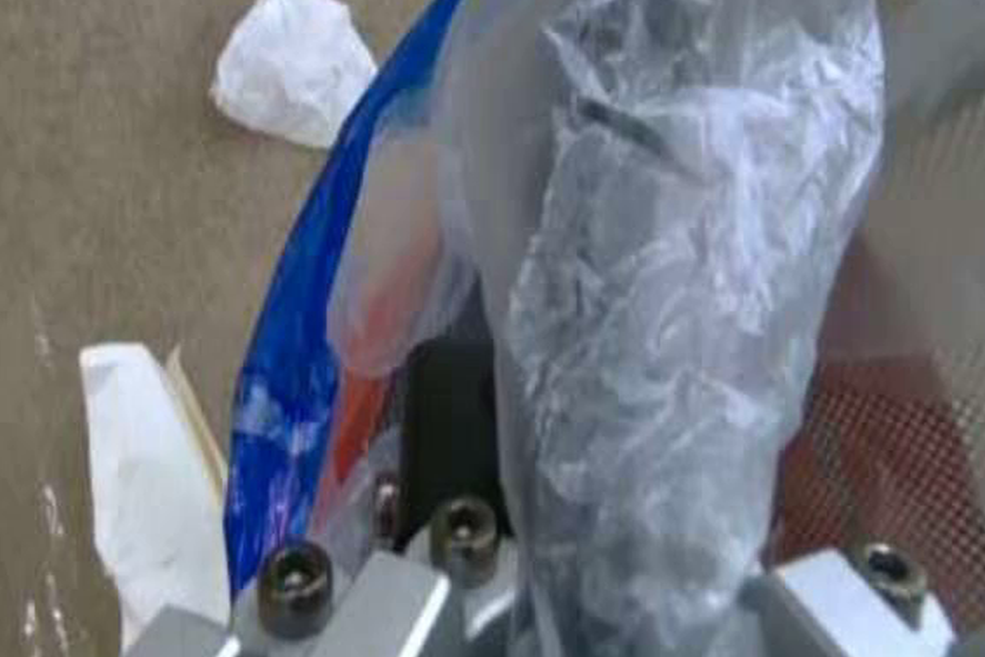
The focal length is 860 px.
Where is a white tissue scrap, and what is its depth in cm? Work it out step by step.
Pixel: (297, 66)
Edge pixels: (257, 128), (336, 0)
Size in pixels = √((336 - 257)² + (128 - 0)²) = 150 px
Actual size ≈ 8.9 cm
Distance from the camera = focal length × actual size / size in pixels = 860 × 8.9 / 150 = 51.0 cm
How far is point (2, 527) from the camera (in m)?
0.401
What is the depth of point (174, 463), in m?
0.383
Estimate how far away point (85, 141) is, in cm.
47.7
